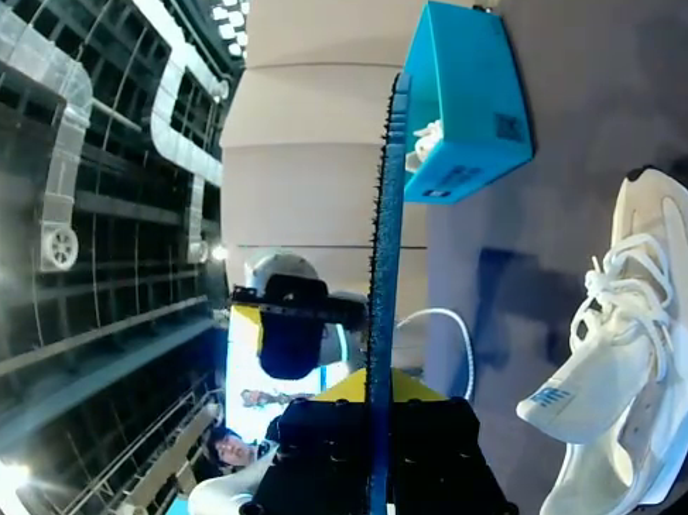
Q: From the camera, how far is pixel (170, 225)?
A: 6.33 m
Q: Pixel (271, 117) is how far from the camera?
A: 1.80 m
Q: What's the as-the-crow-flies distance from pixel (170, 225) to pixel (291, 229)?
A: 5.91 m
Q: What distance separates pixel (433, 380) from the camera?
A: 0.83 m
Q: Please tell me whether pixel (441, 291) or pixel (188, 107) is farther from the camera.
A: pixel (188, 107)
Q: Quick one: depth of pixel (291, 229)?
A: 1.93 m
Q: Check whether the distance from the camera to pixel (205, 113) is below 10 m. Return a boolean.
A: true
